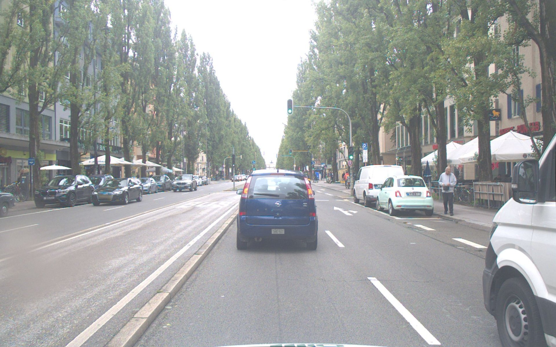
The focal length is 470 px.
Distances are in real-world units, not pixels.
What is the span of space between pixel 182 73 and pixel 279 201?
69.0 m

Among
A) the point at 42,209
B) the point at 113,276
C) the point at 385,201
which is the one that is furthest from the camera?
the point at 42,209

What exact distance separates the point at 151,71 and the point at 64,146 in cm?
1456

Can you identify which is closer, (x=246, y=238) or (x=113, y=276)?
(x=113, y=276)

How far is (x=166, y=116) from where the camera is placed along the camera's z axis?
6746cm

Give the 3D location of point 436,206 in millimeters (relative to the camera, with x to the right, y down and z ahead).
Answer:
(6938, 1529, 21023)

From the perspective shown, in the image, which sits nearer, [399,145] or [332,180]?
[399,145]

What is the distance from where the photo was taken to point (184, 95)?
77.0m

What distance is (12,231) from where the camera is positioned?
13828mm

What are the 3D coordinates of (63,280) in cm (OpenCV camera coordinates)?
(-293, 140, 624)

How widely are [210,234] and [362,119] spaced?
115ft

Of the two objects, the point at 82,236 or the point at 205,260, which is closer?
the point at 205,260

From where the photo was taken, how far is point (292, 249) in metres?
9.13

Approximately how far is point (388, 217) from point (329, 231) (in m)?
4.94

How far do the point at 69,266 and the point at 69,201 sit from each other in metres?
19.1

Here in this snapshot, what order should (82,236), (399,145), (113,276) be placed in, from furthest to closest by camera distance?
(399,145)
(82,236)
(113,276)

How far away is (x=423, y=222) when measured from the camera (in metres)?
15.1

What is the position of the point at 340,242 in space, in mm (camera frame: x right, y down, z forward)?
(1330, 1555, 10659)

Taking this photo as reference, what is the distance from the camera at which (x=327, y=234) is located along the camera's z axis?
12.1 m

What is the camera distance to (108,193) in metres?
25.6

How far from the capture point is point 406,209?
1761 centimetres

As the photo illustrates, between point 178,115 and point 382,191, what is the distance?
62.3 metres

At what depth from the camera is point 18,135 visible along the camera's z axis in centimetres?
3721
